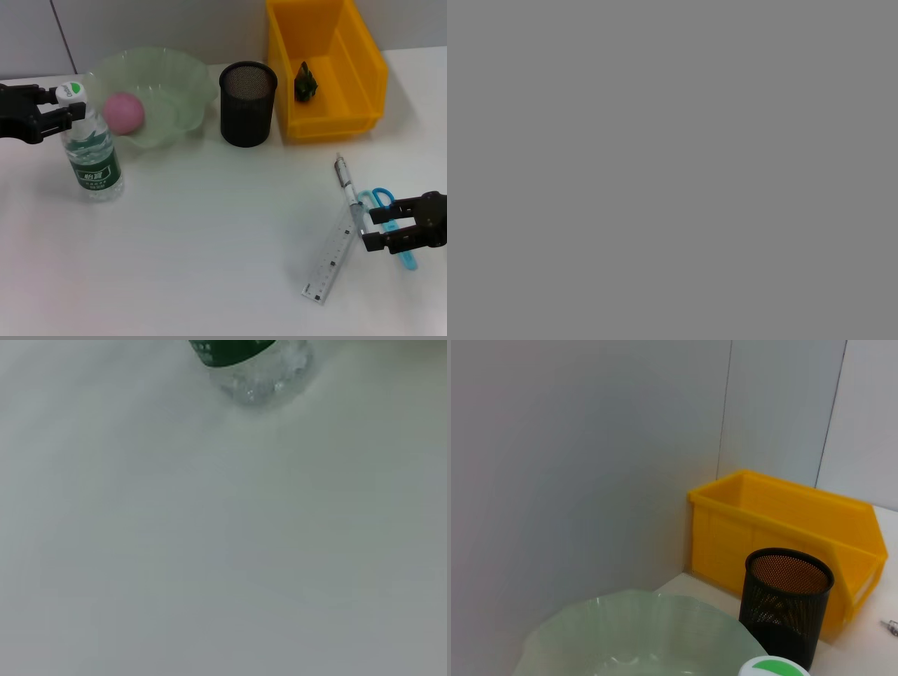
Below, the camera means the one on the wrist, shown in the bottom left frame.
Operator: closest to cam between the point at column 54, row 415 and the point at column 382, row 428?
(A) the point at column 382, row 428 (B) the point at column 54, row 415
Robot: (A) the point at column 382, row 428
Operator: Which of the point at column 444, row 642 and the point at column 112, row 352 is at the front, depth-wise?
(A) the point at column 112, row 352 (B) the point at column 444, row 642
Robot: (B) the point at column 444, row 642
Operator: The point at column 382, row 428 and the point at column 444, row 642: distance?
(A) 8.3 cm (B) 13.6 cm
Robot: (B) 13.6 cm
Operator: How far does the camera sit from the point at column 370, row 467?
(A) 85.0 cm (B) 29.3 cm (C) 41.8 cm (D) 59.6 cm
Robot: (C) 41.8 cm
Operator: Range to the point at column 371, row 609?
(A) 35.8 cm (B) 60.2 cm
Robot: (A) 35.8 cm
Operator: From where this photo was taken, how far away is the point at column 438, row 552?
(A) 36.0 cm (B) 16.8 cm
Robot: (A) 36.0 cm
